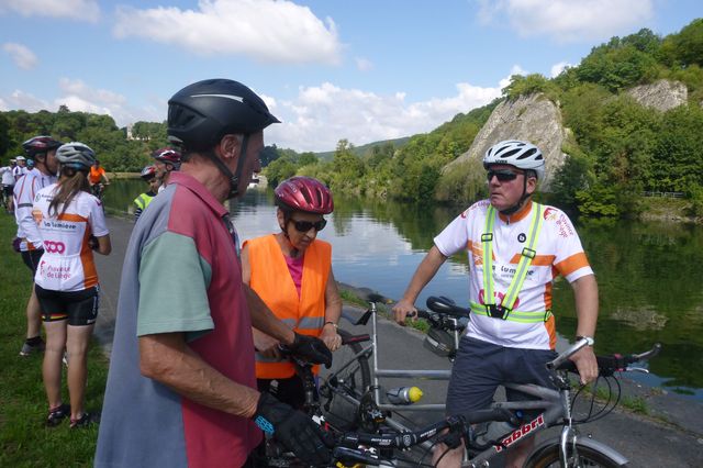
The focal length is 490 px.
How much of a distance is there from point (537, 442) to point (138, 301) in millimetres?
3702

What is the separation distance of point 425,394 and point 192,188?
400 centimetres

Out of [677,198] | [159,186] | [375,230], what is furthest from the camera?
[677,198]

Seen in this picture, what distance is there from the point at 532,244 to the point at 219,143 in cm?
201

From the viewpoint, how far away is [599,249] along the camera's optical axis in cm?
2692

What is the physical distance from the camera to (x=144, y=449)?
5.09ft

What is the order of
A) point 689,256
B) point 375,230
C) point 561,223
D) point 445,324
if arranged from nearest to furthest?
point 561,223 → point 445,324 → point 689,256 → point 375,230

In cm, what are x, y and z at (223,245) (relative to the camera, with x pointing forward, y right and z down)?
(158, -41, 4)

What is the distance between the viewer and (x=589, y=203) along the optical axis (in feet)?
164

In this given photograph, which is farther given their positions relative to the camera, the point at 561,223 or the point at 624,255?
the point at 624,255

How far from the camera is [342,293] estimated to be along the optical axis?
955 centimetres

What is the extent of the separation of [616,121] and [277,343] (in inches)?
3137

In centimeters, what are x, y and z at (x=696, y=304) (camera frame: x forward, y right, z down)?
(1484, 1051, 216)

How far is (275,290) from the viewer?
3.23 metres

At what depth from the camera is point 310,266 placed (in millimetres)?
3373

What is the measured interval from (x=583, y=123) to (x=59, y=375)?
82.1 meters

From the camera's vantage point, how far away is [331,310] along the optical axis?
3545mm

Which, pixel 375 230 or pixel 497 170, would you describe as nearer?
pixel 497 170

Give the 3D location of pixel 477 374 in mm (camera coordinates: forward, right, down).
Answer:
(3031, 782, 870)

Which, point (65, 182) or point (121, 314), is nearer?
point (121, 314)

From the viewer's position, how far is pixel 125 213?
78.1ft

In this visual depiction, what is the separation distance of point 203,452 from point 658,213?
53.3 meters

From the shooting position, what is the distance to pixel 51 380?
4.05 m
